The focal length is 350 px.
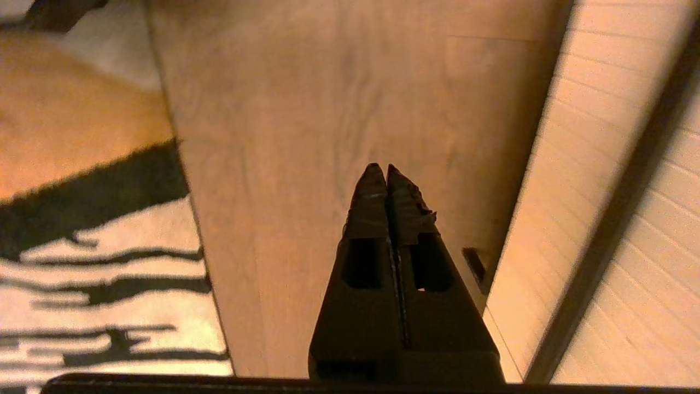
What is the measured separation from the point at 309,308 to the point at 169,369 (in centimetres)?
32.8

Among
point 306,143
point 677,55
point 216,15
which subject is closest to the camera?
point 677,55

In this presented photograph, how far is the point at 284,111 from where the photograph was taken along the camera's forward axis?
1.550ft

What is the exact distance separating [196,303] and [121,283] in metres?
0.126

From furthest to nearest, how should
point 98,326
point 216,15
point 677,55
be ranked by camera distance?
point 98,326 > point 216,15 > point 677,55

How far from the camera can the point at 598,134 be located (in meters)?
0.284

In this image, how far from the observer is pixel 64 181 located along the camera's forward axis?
1.631ft

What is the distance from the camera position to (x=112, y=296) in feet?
1.980

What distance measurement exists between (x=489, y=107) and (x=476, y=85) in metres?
0.039

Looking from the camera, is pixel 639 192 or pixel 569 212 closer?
pixel 639 192

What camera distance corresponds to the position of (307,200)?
1.777 feet

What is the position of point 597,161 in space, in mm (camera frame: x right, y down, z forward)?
(201, -30, 285)

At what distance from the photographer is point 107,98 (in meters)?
0.447

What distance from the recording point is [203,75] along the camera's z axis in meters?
0.442

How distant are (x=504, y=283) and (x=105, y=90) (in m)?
0.568

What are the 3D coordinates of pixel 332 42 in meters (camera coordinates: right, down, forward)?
(-0.025, -0.192, 0.433)

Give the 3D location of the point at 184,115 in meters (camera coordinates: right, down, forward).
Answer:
(-0.223, -0.109, 0.465)

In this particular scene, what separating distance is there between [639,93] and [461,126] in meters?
0.258

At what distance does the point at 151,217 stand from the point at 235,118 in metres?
0.212

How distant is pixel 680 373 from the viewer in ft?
0.702

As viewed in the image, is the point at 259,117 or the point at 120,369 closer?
the point at 259,117

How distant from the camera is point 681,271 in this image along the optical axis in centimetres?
21.3
